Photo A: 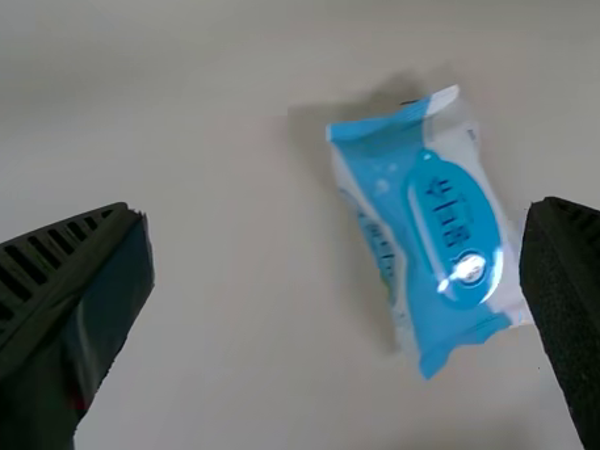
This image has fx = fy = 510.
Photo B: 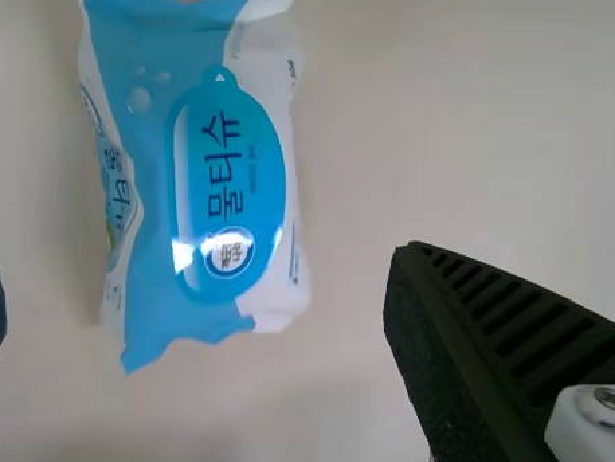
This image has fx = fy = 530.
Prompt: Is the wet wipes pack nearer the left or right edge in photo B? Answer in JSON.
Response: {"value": "left"}

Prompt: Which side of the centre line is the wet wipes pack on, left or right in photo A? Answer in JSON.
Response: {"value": "right"}

